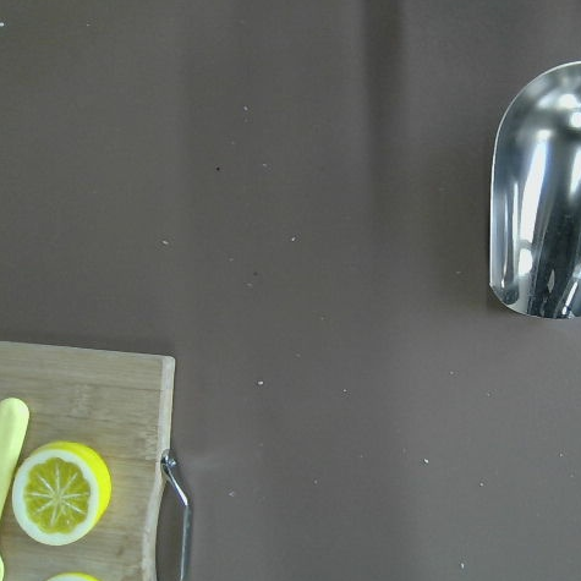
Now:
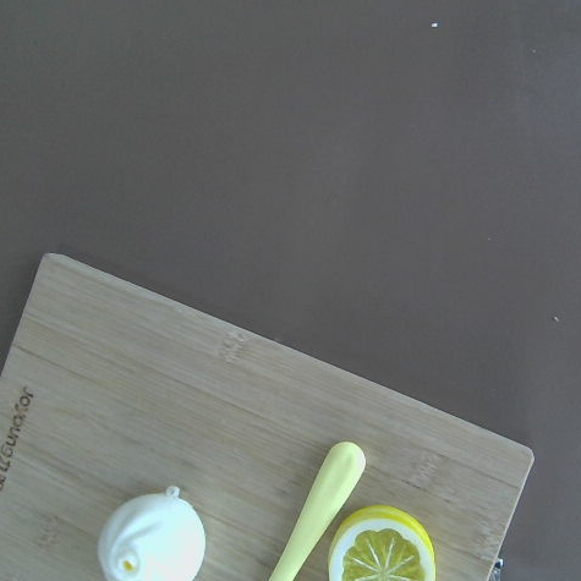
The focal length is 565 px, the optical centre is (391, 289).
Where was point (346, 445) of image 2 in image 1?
[6, 401]
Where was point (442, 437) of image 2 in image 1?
[88, 368]
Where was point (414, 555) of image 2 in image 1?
[77, 472]
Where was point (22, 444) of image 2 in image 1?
out of view
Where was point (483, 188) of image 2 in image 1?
[77, 150]
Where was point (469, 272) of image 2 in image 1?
[85, 224]
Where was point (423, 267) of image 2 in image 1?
[47, 231]
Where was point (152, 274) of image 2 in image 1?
out of view
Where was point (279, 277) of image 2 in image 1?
out of view
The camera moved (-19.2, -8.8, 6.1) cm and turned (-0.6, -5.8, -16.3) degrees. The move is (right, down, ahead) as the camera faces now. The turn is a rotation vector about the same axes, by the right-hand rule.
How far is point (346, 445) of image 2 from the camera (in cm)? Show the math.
Same point in image 1: (6, 401)
Lens distortion: small
Without the rotation = (6, 401) rotated by (0.6, 5.8, 16.3) degrees = (71, 291)
Disparity in x = 71 - 346 = -275 px
Pixels from centre = 71 - 391 = -320 px
Depth = (focal length * move right - pixels from centre * move ahead) / disparity = (565 * (-19.2) - (-320) * 6.1) / (-275) = (-10848 - (-1952)) / (-275) = -8896 / (-275) = 32.3 cm
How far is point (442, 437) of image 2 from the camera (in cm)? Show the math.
Same point in image 1: (88, 368)
Lens distortion: small
Without the rotation = (88, 368) rotated by (0.6, 5.8, 16.3) degrees = (149, 282)
Disparity in x = 149 - 442 = -293 px
Pixels from centre = 149 - 391 = -242 px
Depth = (focal length * move right - pixels from centre * move ahead) / disparity = (565 * (-19.2) - (-242) * 6.1) / (-293) = (-10848 - (-1476.2)) / (-293) = -9371.8 / (-293) = 32.0 cm
